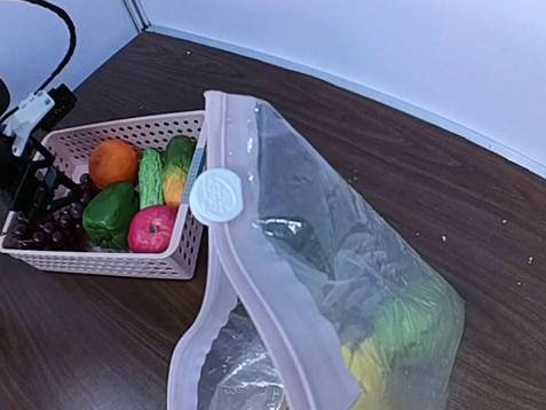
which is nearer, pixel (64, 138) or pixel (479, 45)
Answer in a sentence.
The nearer to the camera, of pixel (64, 138) and pixel (479, 45), is pixel (479, 45).
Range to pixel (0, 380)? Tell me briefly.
The scene depth at pixel (0, 380) is 43.0 centimeters.
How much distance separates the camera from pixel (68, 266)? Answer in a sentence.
Seen from the camera, pixel (68, 266) lies at a depth of 46.9 centimeters.
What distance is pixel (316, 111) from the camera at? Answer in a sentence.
From the viewpoint of this photo, pixel (316, 111) is 56.8 centimeters away.
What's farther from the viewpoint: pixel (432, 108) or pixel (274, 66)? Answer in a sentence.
Comparing pixel (432, 108) with pixel (274, 66), the object at greater depth is pixel (274, 66).
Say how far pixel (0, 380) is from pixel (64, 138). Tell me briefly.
The straight-line distance between pixel (0, 380) and pixel (64, 138) is 38.2 centimeters.
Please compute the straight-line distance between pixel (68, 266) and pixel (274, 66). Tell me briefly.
The distance from pixel (68, 266) to pixel (274, 66) is 45.6 centimeters.
